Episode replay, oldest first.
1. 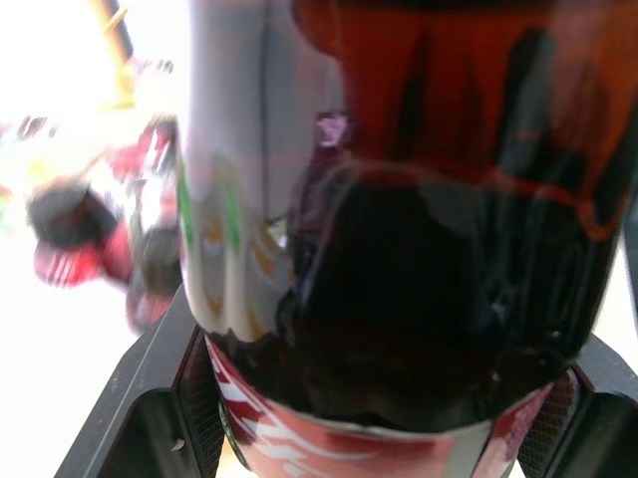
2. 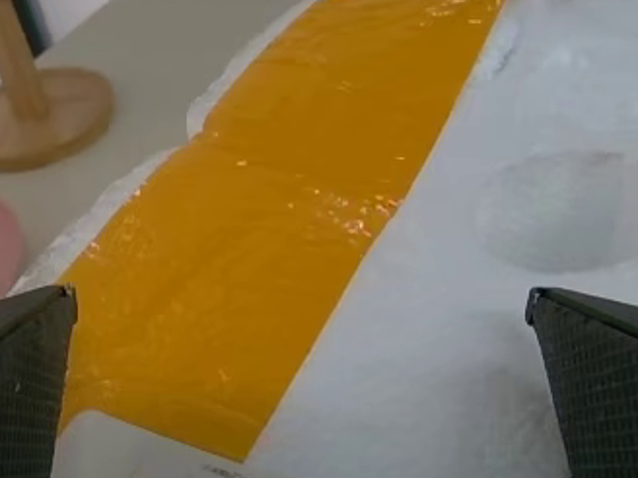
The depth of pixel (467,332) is 4.6 inches.
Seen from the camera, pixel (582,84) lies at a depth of 6.3 inches.
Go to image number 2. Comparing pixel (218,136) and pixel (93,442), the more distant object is pixel (218,136).
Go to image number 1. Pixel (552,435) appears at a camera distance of 2.5 inches.
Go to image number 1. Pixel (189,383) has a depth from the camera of 2.4 inches.
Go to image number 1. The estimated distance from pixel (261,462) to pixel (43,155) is 22.0 inches.
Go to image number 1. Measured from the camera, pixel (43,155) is 19.3 inches away.
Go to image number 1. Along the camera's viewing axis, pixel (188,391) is 2.4 inches out.
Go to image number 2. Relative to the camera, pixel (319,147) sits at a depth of 6.1 inches.
